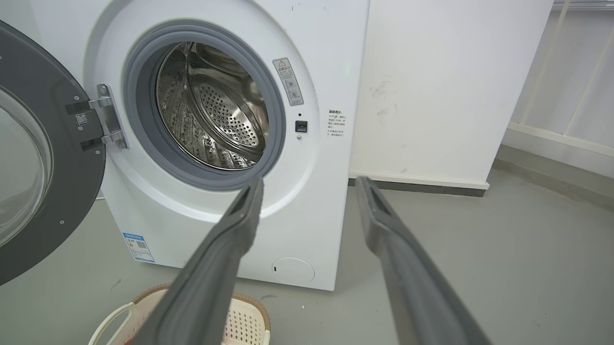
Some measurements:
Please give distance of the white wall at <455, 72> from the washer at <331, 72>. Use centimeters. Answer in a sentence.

The white wall at <455, 72> and the washer at <331, 72> sit about 74.1 cm from each other.

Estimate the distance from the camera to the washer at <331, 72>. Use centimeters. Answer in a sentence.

The z-distance from the camera to the washer at <331, 72> is 38.0 cm.

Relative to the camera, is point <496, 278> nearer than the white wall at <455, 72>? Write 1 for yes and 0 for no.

1

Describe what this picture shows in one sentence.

A robot gripper faces a white front-loading washing machine with its round door open, and a basket sits on the grey floor in front of it.

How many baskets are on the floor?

Just one

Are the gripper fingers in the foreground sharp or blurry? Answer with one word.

Blurry

